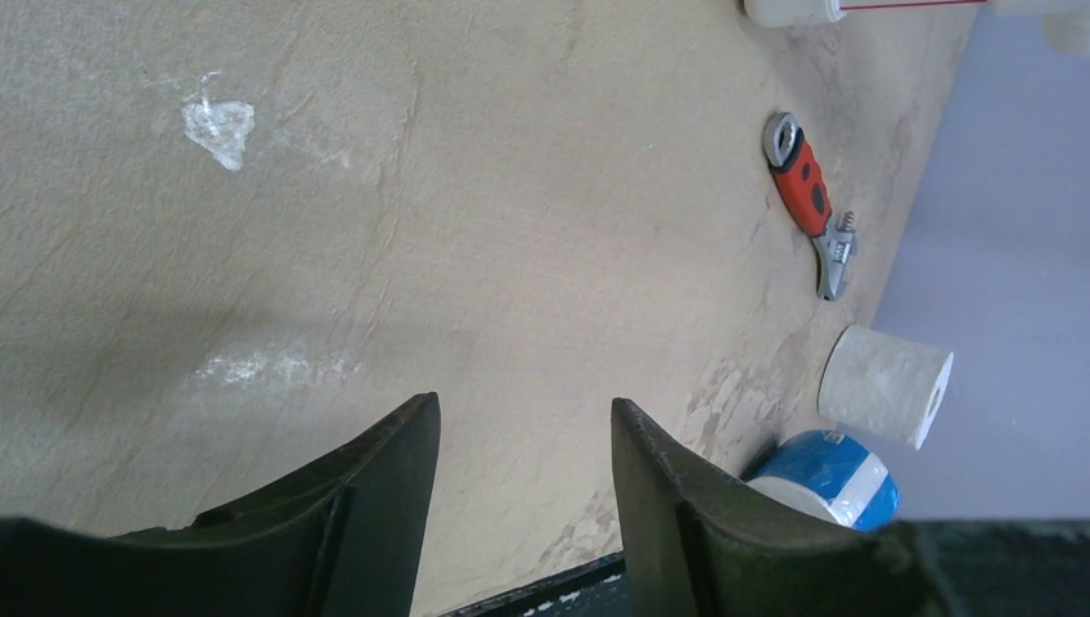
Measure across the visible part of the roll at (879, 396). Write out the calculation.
True size ≈ 10.4 cm
Endpoints: (868, 431), (899, 338)
Apparent size = √((899 - 868)² + (431 - 338)²) = 98 px
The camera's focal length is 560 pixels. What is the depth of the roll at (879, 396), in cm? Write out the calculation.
Distance from the camera = focal length × true size / apparent size = 560 × 10.4 / 98 = 59.4 cm
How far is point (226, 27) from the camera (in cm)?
13.6
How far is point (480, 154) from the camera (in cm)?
20.2
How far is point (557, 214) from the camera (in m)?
0.239
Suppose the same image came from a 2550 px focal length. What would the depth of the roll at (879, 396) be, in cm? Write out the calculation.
Distance from the camera = focal length × true size / apparent size = 2550 × 10.4 / 98 = 270.6 cm
